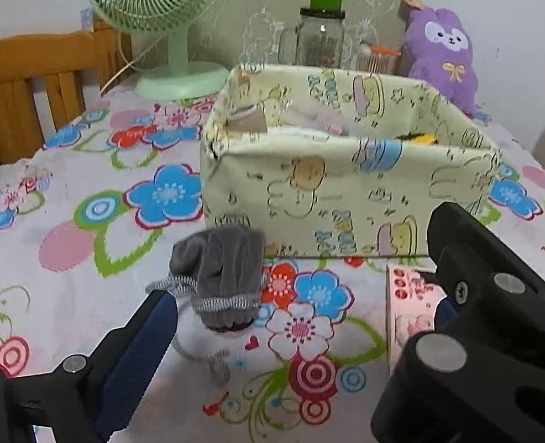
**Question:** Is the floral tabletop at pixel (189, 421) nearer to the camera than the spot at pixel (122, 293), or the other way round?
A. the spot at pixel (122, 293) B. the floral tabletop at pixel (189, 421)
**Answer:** B. the floral tabletop at pixel (189, 421)

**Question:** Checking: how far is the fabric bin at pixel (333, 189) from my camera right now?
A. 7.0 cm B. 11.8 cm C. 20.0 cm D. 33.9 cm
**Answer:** C. 20.0 cm

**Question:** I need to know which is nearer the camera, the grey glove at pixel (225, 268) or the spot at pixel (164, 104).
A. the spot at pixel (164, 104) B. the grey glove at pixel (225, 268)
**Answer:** B. the grey glove at pixel (225, 268)

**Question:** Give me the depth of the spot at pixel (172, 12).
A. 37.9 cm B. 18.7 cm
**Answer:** A. 37.9 cm

